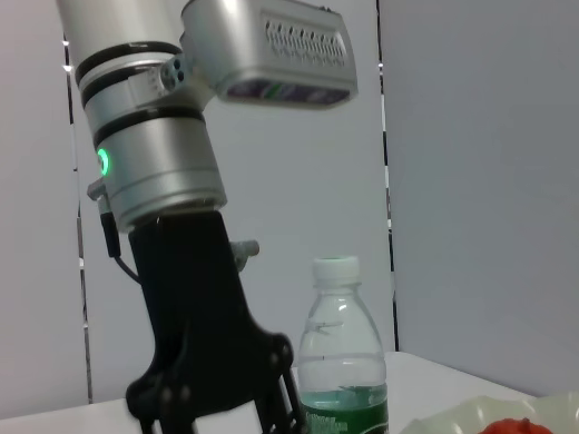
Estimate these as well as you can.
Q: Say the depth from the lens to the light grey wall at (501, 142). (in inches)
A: 28.7 in
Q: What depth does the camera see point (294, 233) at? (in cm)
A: 88.7 cm
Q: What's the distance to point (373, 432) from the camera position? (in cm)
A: 44.1 cm
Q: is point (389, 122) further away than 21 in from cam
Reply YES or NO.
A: YES
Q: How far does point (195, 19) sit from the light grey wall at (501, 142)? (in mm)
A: 507 mm
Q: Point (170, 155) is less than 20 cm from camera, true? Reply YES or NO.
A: NO
